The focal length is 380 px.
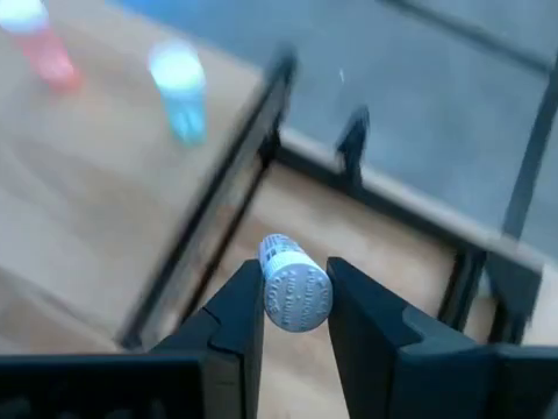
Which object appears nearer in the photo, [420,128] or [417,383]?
[417,383]

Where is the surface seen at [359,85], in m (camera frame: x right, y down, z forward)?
(0.316, -0.486, 1.495)

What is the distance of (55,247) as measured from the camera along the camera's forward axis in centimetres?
21.8

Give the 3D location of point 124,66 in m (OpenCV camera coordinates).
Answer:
(-0.109, -0.100, 0.260)

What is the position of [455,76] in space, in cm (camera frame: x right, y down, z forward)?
(72.2, -54.7, 157.6)

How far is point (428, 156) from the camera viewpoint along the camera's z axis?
144.0cm

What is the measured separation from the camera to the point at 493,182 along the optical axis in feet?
4.750

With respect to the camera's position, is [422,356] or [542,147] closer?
[422,356]

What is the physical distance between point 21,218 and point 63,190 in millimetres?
29

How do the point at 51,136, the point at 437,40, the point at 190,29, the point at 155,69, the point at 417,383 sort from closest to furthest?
the point at 417,383, the point at 155,69, the point at 51,136, the point at 190,29, the point at 437,40

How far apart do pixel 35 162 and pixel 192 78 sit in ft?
0.405

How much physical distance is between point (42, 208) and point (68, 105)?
73mm

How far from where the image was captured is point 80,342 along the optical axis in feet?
1.112

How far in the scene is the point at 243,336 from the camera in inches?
2.51

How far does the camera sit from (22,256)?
21.4 cm

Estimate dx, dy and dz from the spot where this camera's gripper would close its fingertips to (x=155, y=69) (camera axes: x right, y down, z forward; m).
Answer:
(-0.070, -0.091, 0.082)

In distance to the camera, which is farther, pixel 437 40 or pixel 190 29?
pixel 437 40

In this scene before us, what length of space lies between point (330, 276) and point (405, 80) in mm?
1609

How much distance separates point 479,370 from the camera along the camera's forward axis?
41 mm

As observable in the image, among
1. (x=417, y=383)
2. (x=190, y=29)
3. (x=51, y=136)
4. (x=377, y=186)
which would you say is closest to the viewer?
(x=417, y=383)

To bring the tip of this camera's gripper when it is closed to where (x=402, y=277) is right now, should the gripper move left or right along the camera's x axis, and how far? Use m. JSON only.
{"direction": "right", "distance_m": 0.123}

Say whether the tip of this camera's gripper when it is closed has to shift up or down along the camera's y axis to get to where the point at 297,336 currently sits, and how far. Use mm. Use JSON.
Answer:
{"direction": "down", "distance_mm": 106}

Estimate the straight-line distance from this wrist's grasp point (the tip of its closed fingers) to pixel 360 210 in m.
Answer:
0.315

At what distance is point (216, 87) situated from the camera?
263mm

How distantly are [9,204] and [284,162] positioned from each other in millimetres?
262

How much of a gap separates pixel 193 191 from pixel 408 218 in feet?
0.838

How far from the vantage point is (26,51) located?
0.215 m
